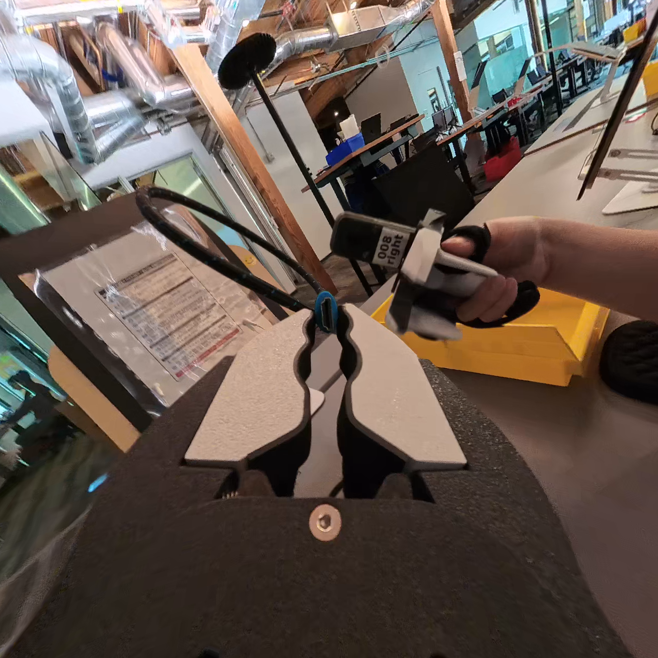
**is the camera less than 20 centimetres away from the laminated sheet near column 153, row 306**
no

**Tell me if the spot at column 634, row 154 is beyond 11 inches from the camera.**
yes

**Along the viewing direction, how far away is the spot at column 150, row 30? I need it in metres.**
2.412 metres or so.

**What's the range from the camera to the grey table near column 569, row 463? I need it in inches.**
Looks like 10.5 inches.

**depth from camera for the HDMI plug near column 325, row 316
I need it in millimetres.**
I'd estimate 128 millimetres.

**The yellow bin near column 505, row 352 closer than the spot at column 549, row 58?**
yes

